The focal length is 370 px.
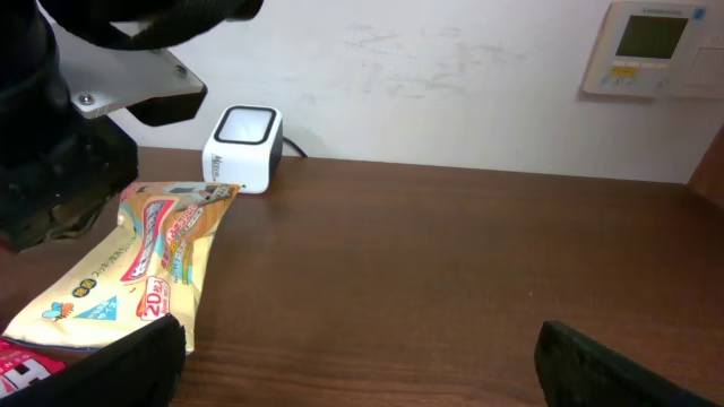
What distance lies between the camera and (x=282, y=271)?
14.50 inches

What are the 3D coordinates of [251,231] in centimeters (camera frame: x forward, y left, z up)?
(42.6, 12.4, -3.3)

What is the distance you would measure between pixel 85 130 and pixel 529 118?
0.587 meters

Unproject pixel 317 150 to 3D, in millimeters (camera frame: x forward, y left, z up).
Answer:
(621, 70, 87)

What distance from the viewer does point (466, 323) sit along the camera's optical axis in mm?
324

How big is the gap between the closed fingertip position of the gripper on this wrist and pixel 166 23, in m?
0.120

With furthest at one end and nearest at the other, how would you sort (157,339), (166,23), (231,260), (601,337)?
(231,260), (601,337), (166,23), (157,339)

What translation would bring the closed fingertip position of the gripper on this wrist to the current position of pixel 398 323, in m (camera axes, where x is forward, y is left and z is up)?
(0.224, -0.035, -0.071)

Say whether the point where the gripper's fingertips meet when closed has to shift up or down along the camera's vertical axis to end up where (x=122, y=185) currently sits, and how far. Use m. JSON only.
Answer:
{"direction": "up", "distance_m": 0.043}

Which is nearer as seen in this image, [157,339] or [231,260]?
[157,339]

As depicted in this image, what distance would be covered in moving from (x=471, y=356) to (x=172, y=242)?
275mm

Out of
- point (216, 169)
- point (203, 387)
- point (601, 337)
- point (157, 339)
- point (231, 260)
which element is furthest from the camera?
point (216, 169)

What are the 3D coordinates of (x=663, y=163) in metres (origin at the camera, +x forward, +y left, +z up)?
(0.617, -0.517, 0.066)

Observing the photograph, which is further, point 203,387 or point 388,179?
point 388,179

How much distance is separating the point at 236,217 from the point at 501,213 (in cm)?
34.8

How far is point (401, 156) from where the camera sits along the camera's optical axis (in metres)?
0.624

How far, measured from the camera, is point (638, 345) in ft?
1.032

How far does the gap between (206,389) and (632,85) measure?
2.209 feet

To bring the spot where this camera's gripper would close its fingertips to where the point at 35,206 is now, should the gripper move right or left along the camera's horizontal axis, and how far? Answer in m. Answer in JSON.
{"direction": "left", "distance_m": 0.130}

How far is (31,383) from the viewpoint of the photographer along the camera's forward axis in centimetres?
23.2

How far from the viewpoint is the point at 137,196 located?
36.3cm

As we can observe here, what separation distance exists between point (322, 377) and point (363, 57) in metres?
0.442

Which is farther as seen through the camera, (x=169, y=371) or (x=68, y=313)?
(x=68, y=313)

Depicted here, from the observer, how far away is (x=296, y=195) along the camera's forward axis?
50.7 centimetres

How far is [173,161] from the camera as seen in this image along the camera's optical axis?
0.577 m

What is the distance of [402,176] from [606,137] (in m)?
0.345

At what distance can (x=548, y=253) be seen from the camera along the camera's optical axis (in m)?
0.425
